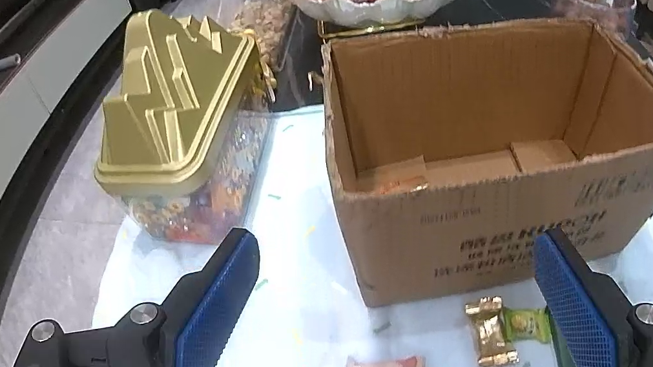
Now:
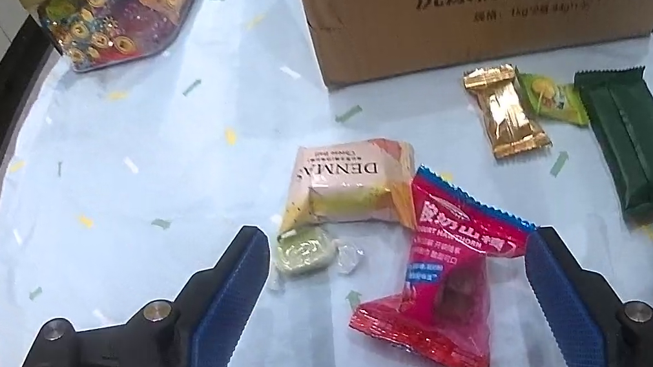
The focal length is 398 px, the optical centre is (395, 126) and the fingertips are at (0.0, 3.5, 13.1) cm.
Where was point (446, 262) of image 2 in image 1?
out of view
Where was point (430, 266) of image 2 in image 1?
out of view
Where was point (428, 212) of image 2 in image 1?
out of view
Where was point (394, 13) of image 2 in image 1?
[418, 278]
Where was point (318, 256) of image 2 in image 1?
out of view
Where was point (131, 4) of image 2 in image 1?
[204, 207]
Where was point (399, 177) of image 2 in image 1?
out of view
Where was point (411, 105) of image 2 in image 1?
[425, 323]
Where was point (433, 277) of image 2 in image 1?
out of view
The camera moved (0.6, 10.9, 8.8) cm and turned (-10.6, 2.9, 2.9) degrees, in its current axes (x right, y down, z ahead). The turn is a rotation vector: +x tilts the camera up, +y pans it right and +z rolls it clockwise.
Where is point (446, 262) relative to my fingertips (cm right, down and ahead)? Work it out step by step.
Same point in image 1: out of view, so can't triangulate
Depth by eye ~ 13.1 cm
Right of the camera ~ 1.8 cm
Down from the camera ~ 4.7 cm
From the fingertips = (right, down, depth) - fingertips = (1.8, 4.7, 13.1) - (0.0, 3.5, 13.1) = (1.8, 1.2, 0.0) cm
Between the fingers? maybe
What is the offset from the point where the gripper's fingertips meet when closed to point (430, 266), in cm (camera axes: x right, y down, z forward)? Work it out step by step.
Same point in image 1: out of view, so can't triangulate
Depth by eye ~ 13.2 cm
Right of the camera ~ 1.2 cm
Down from the camera ~ 4.9 cm
From the fingertips = (right, down, depth) - fingertips = (1.2, 4.9, 13.2) - (0.0, 3.5, 13.1) = (1.2, 1.4, 0.1) cm
Between the fingers? maybe
